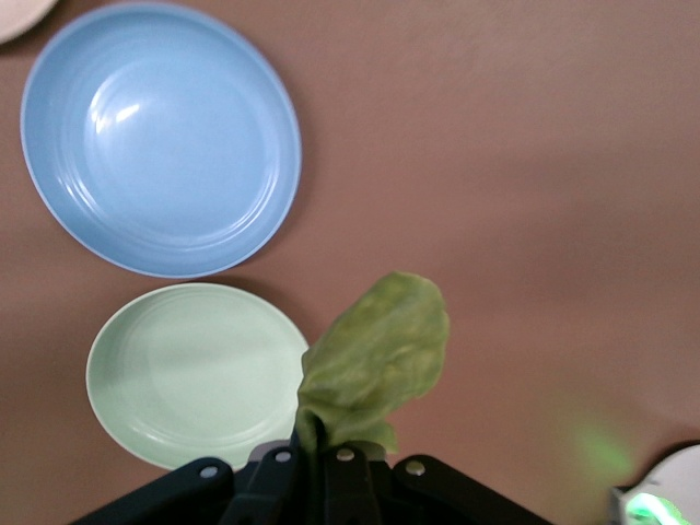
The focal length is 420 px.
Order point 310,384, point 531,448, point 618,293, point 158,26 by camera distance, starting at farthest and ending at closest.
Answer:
point 531,448 > point 618,293 > point 158,26 > point 310,384

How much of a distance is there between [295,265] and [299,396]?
0.808 ft

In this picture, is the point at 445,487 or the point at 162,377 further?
the point at 162,377

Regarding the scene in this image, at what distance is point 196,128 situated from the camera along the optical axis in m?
0.327

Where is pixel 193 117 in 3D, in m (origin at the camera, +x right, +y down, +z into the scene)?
(-0.123, -0.113, 0.324)

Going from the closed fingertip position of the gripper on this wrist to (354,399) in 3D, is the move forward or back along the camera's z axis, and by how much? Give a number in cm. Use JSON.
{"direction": "back", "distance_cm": 3.2}

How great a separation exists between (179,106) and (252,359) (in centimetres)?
22.3

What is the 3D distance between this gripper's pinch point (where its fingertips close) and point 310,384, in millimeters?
36

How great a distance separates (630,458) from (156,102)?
0.638 m

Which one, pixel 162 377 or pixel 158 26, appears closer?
pixel 158 26

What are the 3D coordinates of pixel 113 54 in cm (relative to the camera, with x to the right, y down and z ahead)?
(-17.1, -15.0, 30.0)

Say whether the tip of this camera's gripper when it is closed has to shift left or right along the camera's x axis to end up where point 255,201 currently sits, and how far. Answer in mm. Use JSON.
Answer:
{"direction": "left", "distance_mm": 68}

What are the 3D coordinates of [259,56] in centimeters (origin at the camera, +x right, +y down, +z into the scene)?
(-6.7, -14.9, 30.1)

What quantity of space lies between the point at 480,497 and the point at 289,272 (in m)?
0.300

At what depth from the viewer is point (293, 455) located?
0.117 meters

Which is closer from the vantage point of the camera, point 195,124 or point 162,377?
point 195,124

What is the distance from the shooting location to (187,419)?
0.401 meters

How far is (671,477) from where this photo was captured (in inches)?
19.88

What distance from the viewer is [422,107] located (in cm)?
35.1

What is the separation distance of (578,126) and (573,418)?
0.322m

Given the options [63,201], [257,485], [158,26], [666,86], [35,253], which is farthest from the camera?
[666,86]

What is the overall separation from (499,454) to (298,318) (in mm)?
289

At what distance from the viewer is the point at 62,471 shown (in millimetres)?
416

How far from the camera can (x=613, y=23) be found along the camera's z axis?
0.350 m

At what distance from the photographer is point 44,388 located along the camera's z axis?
386 mm

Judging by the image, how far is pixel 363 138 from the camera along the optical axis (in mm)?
353

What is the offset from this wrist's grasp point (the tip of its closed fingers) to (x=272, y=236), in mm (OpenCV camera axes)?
(-59, -84, 205)
